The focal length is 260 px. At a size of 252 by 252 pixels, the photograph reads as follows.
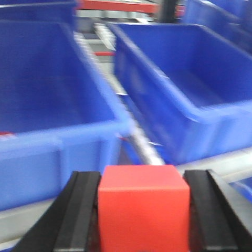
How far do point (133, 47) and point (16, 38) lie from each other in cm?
32.5

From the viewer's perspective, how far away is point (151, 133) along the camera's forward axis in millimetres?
695

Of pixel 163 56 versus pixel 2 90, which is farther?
pixel 163 56

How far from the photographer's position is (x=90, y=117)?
599 mm

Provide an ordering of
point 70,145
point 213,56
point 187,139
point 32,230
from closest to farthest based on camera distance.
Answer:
point 32,230
point 70,145
point 187,139
point 213,56

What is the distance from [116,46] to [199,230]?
2.491 ft

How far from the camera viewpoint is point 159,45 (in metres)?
0.911

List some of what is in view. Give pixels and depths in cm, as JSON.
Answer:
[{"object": "roller track", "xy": [141, 142], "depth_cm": 66.1}, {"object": "red cube", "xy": [143, 208], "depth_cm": 9.5}]

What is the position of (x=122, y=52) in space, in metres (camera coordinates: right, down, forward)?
(-0.010, -0.215, 0.758)

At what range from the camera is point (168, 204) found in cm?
9.5

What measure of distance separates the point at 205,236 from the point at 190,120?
44.4 cm

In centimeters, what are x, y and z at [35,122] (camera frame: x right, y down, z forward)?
(-21.6, -1.0, 63.7)

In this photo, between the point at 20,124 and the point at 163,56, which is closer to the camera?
the point at 20,124

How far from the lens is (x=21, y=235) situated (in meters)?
0.476

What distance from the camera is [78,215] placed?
0.290ft

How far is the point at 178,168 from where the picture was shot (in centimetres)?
59.9

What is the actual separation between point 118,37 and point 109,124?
41.6cm

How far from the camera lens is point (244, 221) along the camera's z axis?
0.074 m
